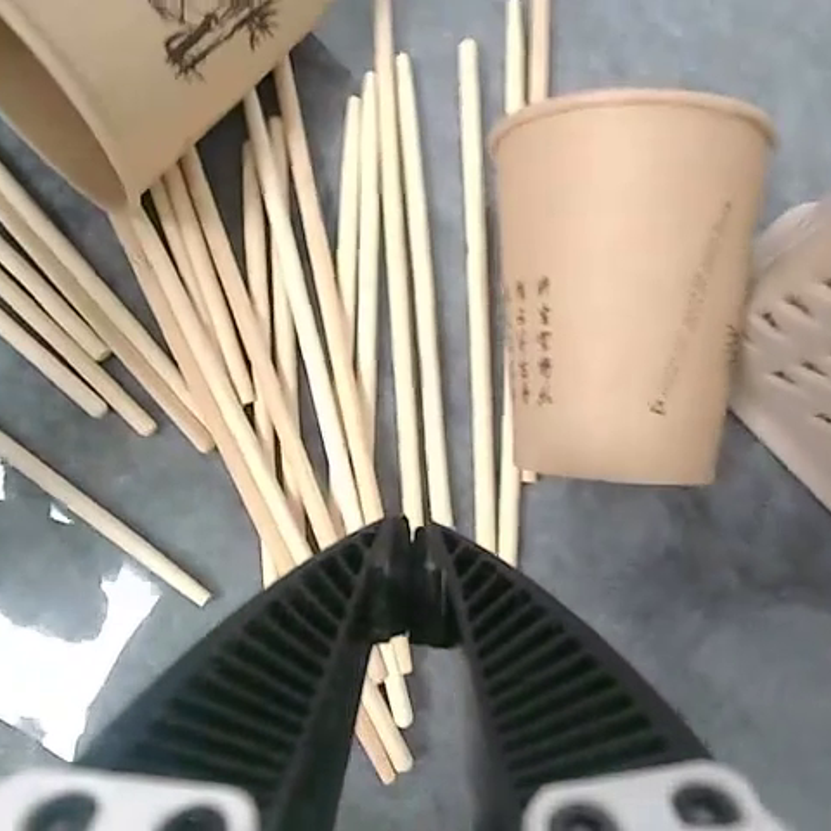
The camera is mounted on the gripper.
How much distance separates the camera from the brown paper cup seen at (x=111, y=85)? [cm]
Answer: ~17.4 cm
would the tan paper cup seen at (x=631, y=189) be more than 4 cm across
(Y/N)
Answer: Y
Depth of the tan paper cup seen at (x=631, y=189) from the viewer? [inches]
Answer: ~7.0 in
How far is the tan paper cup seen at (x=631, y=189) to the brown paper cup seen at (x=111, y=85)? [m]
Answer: ~0.118 m
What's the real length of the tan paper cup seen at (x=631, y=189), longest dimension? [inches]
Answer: ~3.5 in
